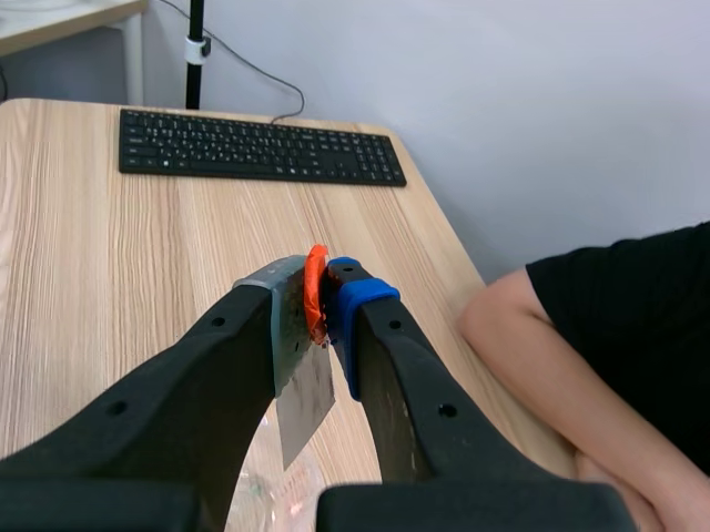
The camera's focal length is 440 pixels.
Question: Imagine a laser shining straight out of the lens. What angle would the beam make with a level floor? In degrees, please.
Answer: 48

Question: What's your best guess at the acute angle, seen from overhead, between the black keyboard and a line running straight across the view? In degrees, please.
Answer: 16

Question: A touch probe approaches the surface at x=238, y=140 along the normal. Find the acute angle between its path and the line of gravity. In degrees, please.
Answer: 5

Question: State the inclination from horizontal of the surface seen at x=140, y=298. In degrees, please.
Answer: 0

